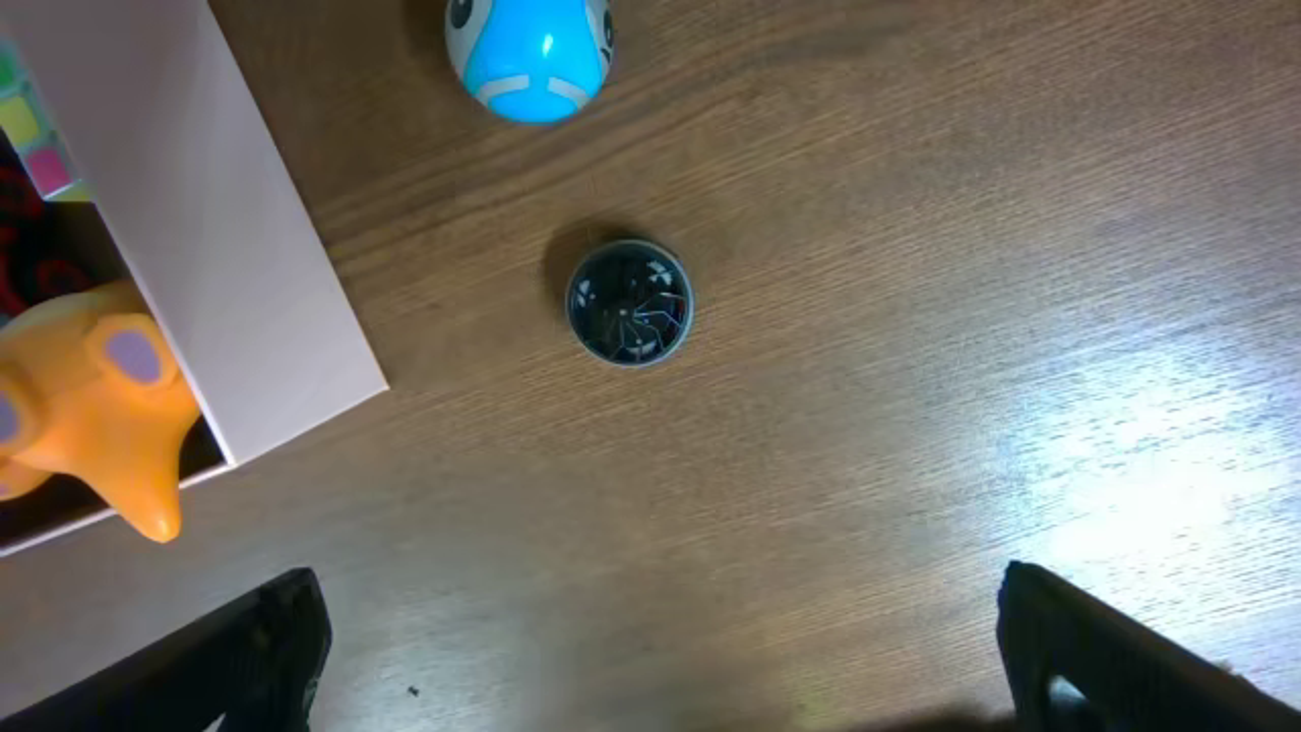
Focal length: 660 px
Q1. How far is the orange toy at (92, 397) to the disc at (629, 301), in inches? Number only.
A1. 7.6

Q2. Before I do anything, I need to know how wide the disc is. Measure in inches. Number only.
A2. 2.0

